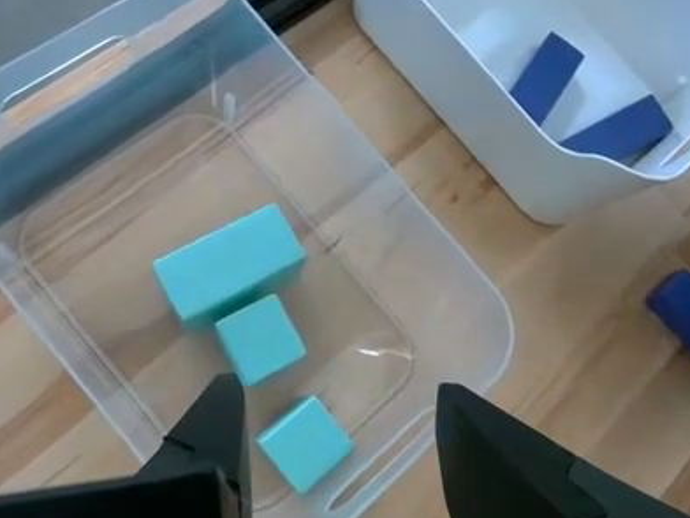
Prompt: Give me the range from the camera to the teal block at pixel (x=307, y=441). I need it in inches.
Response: 9.2in

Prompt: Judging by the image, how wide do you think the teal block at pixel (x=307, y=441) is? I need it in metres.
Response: 0.031m

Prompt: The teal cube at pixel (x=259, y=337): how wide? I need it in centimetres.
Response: 2.9cm

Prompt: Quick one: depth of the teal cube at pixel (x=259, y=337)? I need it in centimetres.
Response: 23.9cm

